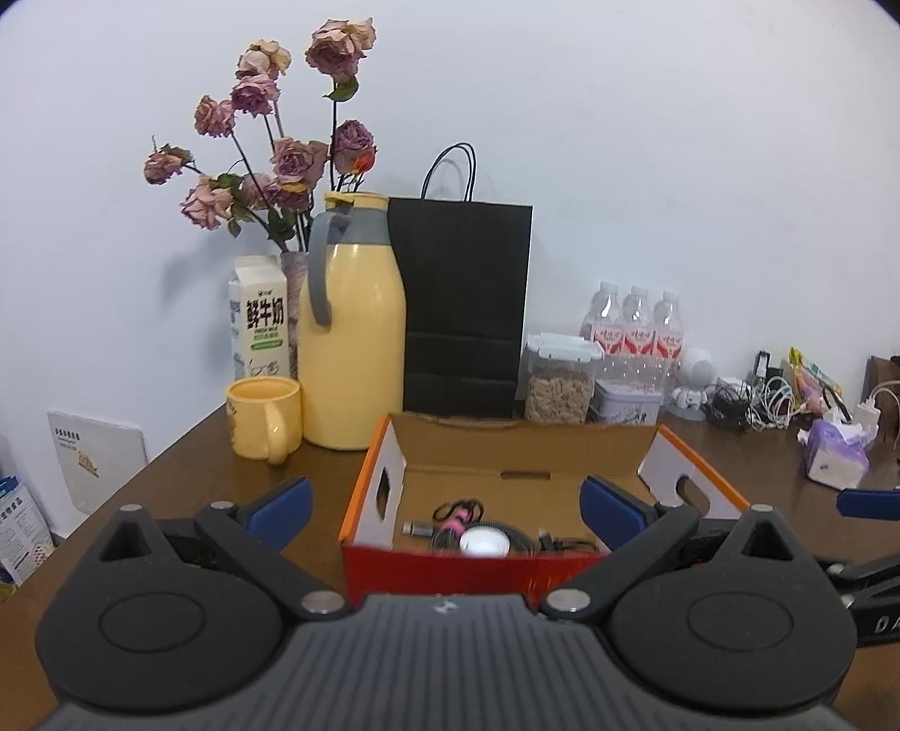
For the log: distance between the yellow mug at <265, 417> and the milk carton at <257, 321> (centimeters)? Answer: Close to 18.3 centimeters.
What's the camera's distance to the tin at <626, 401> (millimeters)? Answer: Around 615 millimeters.
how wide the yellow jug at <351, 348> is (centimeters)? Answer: Maybe 13.1 centimeters.
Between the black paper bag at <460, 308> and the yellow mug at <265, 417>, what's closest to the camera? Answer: I'd say the yellow mug.
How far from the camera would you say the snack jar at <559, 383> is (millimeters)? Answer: About 612 millimeters.
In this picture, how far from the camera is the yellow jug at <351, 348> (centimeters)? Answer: Roughly 47.6 centimeters from the viewpoint.
